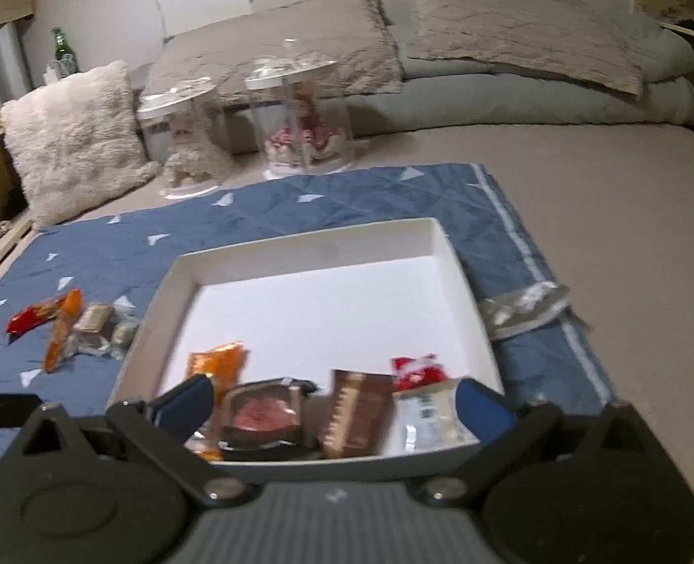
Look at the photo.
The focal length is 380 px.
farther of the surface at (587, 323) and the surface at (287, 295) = surface at (287, 295)
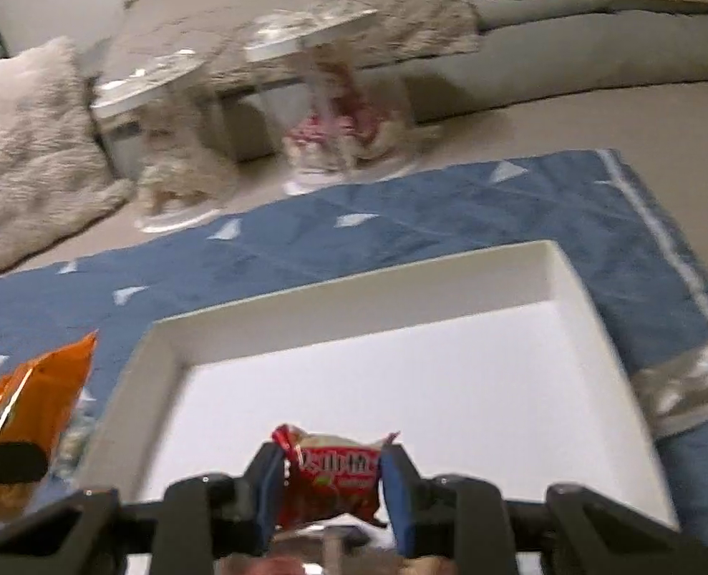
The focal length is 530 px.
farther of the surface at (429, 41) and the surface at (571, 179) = surface at (429, 41)
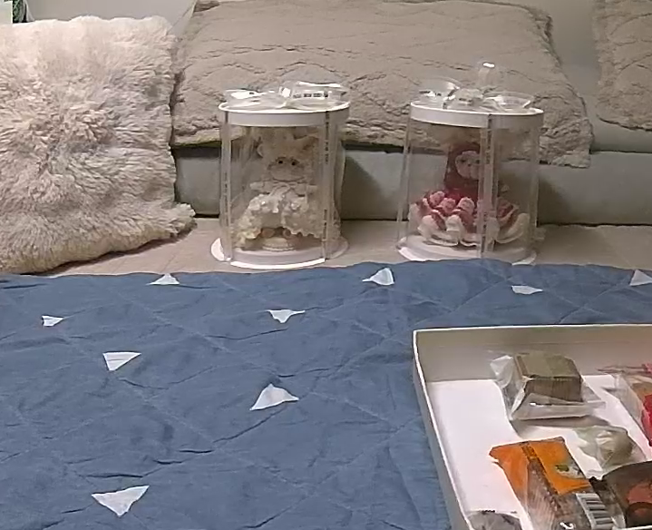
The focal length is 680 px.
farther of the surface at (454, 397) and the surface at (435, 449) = surface at (454, 397)
